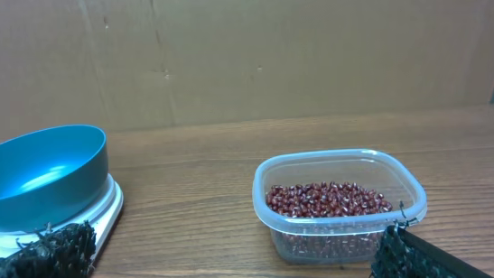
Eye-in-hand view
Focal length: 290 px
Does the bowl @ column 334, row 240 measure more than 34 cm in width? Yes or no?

no

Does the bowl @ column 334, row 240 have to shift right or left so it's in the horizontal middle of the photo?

left

